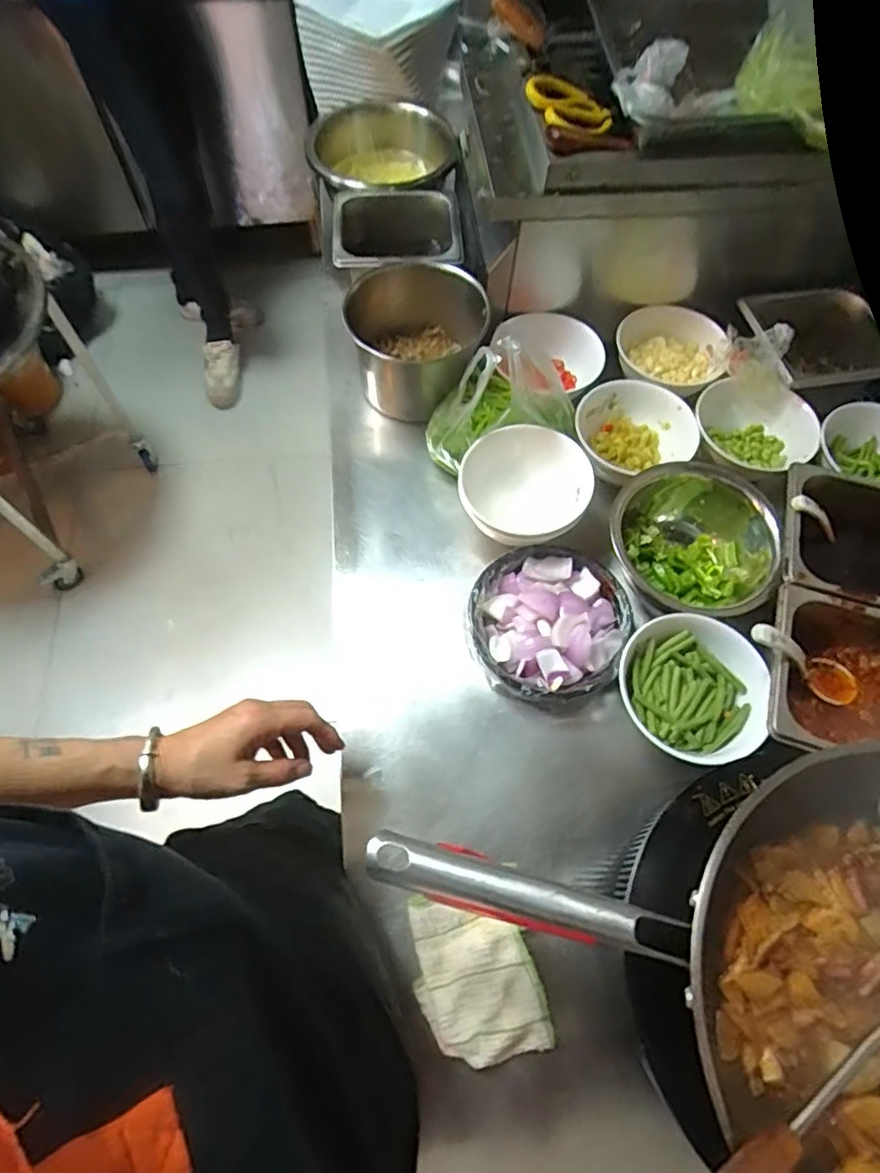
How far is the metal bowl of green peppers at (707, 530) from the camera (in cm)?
64.4
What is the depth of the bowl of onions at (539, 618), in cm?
62.8
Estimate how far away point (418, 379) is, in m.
0.716
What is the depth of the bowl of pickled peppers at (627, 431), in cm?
71.9
